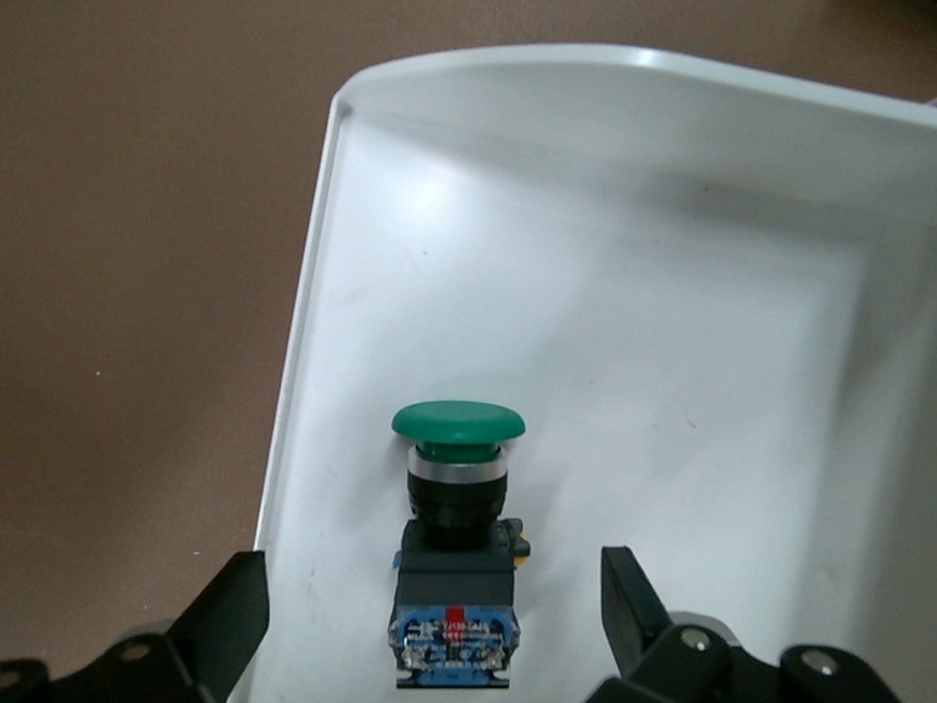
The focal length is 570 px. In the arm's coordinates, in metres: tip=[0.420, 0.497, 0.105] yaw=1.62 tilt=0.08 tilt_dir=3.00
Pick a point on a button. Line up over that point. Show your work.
Button: pixel (457, 549)
Spot straight below the gripper: (434, 560)
Offset right in the picture ~ 0.007 m
Offset up in the picture ~ 0.005 m
Picture right, in the arm's axes = (cos(yaw), sin(yaw)) = (cos(1.62), sin(1.62)) = (-0.049, 0.999)
Picture up, in the arm's axes = (-sin(yaw), cos(yaw)) = (-0.999, -0.049)
Move = offset right * picture right + offset up * picture up = 0.007 * (-0.049, 0.999) + 0.005 * (-0.999, -0.049) = (-0.005, 0.007) m
Target = tip + move = (0.420, 0.497) + (-0.005, 0.007) = (0.415, 0.504) m
Distance to move = sqrt((-0.005)**2 + 0.007**2) = 0.009 m
Lined up to begin with (within 0.02 m)? 0.009 < 0.02, so yes
